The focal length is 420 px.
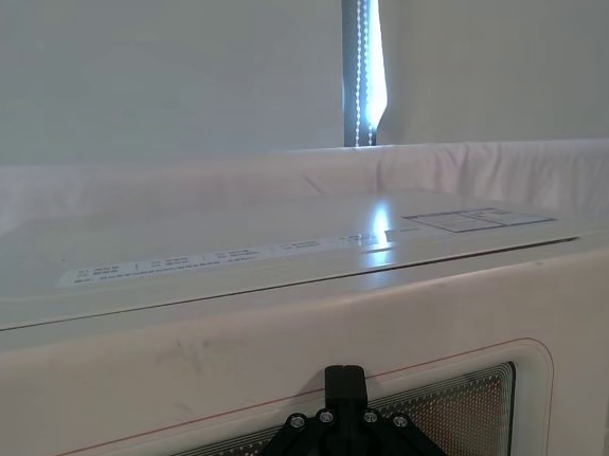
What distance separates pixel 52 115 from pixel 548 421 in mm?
695

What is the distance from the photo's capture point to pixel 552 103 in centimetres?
85.4

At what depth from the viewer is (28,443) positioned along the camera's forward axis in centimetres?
15.2

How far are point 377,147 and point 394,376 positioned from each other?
402 millimetres

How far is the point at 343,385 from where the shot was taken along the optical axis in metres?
0.165

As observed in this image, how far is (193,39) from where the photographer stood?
66.5 centimetres

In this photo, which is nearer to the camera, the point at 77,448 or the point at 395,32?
the point at 77,448

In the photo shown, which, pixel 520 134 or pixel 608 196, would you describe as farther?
pixel 520 134

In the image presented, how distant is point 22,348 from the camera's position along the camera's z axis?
15.3 cm

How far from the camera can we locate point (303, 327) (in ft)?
0.565

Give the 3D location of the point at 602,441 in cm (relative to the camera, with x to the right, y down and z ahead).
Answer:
(18.0, 13.0, 24.7)

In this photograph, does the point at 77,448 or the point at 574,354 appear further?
the point at 574,354

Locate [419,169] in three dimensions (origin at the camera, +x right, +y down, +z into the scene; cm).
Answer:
(15.6, -7.9, 56.1)

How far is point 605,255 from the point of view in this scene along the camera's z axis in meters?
0.225

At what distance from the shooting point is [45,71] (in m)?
0.609

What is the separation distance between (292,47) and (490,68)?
39.8 cm

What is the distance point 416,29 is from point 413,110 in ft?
0.478

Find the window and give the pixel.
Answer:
[443, 418]
